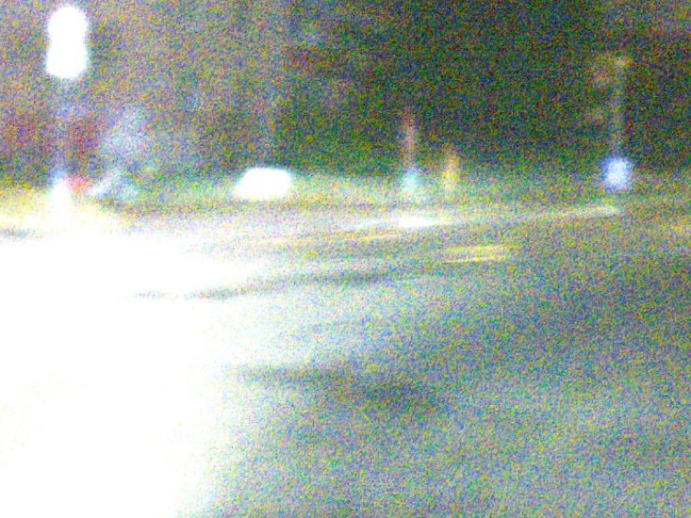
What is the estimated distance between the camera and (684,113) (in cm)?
7609

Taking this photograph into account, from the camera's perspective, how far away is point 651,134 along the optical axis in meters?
77.4

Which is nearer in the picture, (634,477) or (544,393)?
(634,477)

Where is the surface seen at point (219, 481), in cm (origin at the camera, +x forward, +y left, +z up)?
(680, 56, -93)

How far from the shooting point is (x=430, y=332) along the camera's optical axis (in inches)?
483

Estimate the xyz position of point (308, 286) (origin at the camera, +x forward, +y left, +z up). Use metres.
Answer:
(16.07, 0.38, -0.28)

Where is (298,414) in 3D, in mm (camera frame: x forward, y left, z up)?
(8363, 254, -807)

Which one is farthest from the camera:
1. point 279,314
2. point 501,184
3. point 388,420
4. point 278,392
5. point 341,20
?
point 341,20

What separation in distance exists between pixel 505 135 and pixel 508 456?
4499 cm

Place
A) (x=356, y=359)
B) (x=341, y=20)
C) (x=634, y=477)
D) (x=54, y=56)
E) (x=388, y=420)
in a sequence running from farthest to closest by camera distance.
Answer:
(x=341, y=20), (x=54, y=56), (x=356, y=359), (x=388, y=420), (x=634, y=477)

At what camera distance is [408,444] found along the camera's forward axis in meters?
7.71

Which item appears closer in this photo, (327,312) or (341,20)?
(327,312)

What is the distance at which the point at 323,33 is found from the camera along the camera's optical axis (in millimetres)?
57069

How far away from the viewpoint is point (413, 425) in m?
8.20

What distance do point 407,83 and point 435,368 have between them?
40.2 meters

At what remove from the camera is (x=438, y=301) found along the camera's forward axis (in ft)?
47.6

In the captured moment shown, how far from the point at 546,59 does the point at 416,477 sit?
4597 centimetres

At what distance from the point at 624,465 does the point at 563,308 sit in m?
7.33

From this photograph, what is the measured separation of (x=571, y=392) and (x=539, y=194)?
36433 millimetres

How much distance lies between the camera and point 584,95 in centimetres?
5322

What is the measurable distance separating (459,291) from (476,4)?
38.0 metres

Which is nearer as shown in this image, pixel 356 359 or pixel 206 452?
pixel 206 452

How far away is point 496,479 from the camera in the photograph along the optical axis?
6.96 metres
